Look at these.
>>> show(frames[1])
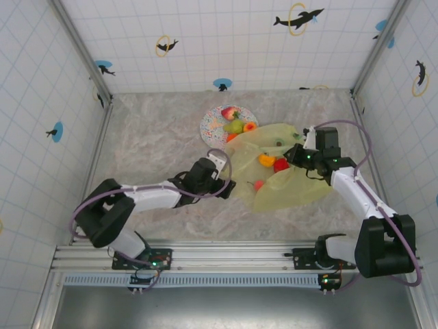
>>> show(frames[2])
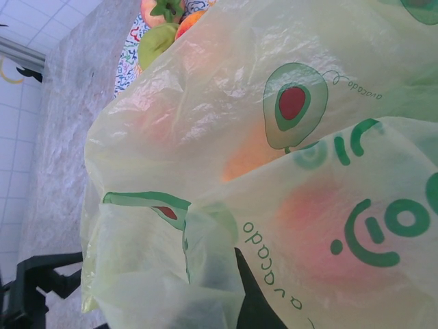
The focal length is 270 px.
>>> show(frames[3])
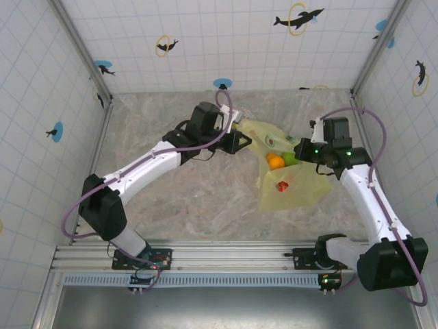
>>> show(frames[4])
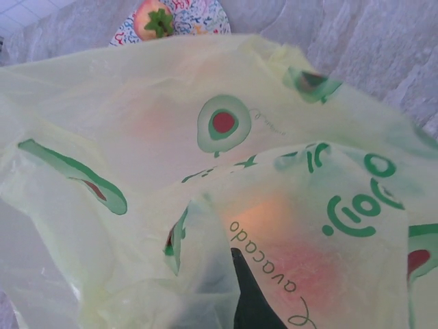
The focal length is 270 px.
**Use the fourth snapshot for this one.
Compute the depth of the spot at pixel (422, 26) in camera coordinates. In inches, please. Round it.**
10 inches

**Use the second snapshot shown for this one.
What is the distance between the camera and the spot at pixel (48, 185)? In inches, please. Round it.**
23 inches

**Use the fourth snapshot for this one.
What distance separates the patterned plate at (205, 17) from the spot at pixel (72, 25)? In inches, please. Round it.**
14 inches

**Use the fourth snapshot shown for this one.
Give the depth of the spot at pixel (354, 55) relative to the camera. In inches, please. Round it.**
11 inches

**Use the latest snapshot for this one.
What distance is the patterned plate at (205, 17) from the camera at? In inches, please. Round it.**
15 inches

